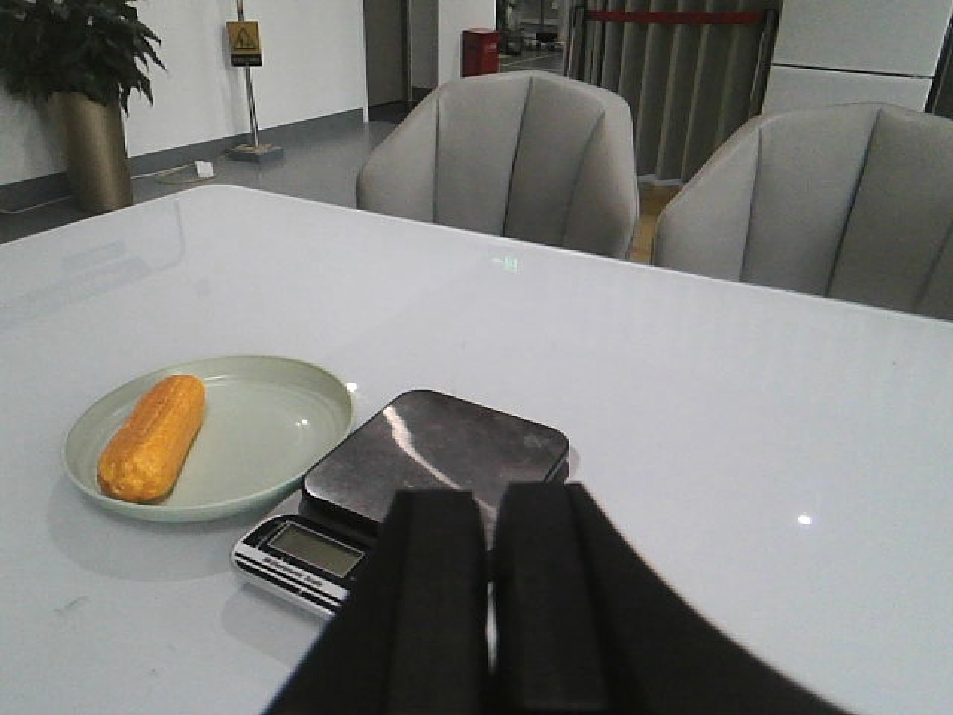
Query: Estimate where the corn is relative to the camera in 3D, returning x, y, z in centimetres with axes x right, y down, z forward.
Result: (-20.7, 7.4, 46.6)
